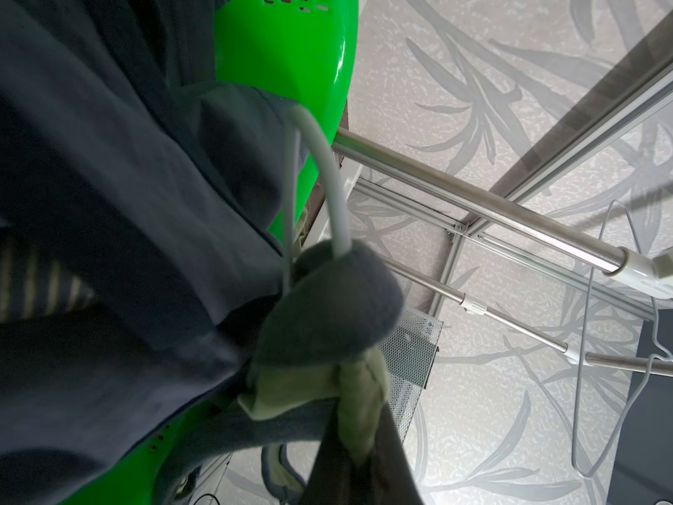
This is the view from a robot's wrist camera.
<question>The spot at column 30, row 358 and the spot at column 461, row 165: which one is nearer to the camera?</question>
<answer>It looks like the spot at column 30, row 358 is nearer.</answer>
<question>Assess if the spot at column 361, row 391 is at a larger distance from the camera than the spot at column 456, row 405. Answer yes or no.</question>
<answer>No</answer>
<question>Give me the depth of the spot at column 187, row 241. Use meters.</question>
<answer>0.090 metres from the camera.</answer>
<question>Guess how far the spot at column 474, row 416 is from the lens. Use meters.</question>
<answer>Depth: 0.739 metres.</answer>
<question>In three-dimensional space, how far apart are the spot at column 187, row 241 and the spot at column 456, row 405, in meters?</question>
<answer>Around 0.855 metres.</answer>
